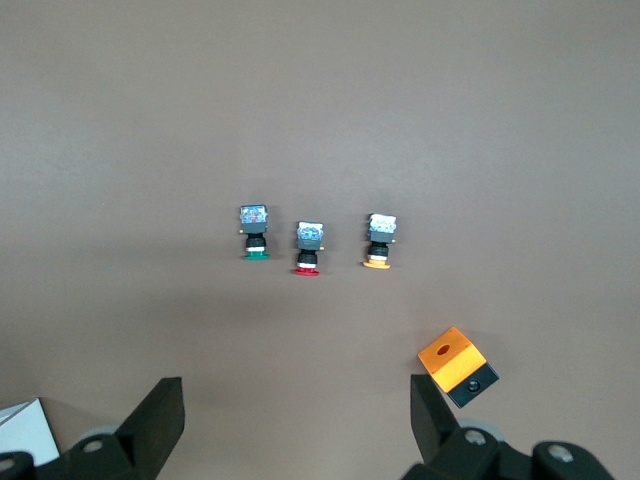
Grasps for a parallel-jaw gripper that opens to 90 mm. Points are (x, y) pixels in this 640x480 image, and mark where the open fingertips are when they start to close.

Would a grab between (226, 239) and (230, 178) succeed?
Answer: No

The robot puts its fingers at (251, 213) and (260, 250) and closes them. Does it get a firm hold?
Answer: No

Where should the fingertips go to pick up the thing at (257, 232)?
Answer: [[237, 233], [275, 230]]

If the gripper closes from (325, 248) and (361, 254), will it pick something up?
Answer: No

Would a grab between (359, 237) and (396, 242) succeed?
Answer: Yes

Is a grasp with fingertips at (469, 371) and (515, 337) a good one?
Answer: No

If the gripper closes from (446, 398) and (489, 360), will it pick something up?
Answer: Yes

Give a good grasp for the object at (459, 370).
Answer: [[434, 386], [484, 348]]

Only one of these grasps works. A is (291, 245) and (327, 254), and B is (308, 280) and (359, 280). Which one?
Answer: A

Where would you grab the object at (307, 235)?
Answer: [[292, 246], [329, 249]]

